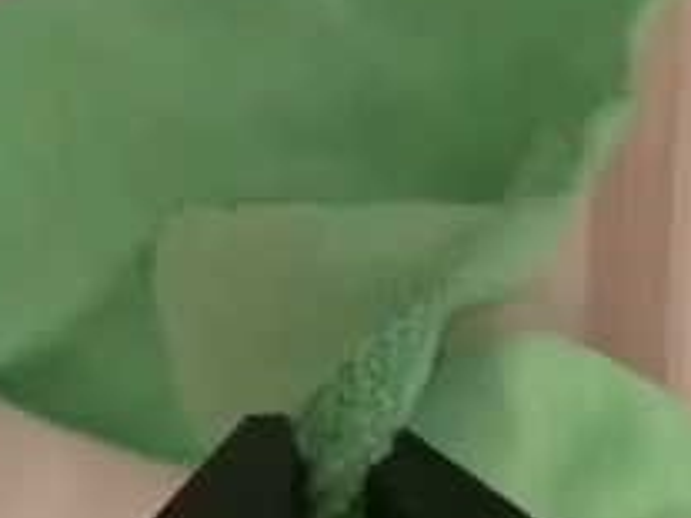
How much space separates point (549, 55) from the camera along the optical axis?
1.090 feet

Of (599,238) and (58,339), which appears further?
(599,238)

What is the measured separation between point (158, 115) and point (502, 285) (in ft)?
0.371

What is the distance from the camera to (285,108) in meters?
0.315

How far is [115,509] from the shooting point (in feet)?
1.006

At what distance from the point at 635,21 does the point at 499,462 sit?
0.139 m

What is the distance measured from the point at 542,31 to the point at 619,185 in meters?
0.053

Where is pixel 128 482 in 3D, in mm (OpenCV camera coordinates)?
(-63, 64, 307)

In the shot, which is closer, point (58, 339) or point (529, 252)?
point (58, 339)

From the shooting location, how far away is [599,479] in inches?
13.16

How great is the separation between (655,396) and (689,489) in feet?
0.101

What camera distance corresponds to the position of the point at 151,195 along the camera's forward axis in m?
0.305

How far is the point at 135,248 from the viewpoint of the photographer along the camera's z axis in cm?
30.4

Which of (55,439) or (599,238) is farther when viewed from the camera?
(599,238)

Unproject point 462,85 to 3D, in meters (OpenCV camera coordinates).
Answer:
(0.033, -0.051, 0.326)

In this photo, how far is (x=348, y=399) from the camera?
105mm

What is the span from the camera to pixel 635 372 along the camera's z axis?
0.340 m

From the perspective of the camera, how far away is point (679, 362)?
0.348m

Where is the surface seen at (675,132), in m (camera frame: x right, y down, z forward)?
(0.100, -0.039, 0.348)

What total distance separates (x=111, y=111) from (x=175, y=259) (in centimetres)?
4.5

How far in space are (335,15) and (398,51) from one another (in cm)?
2.1
